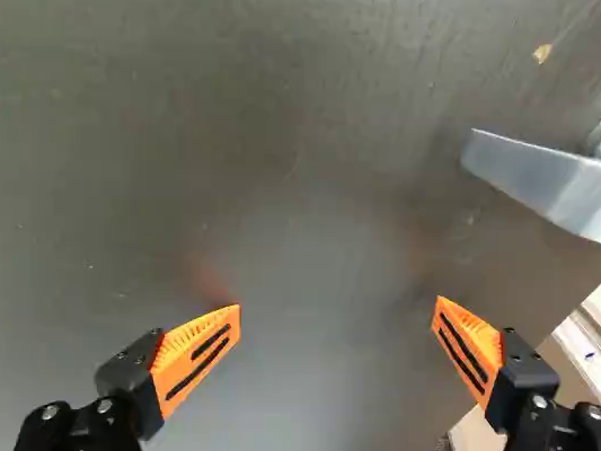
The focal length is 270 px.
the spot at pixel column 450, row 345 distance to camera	0.147 m
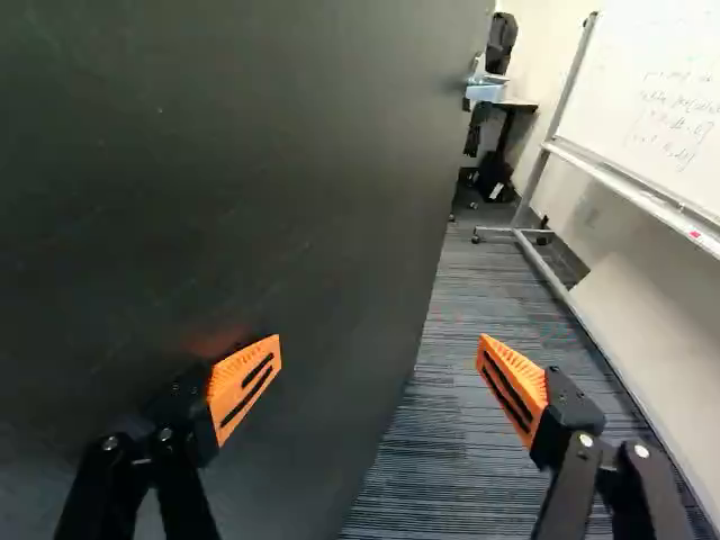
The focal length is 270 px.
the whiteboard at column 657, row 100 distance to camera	0.910 m
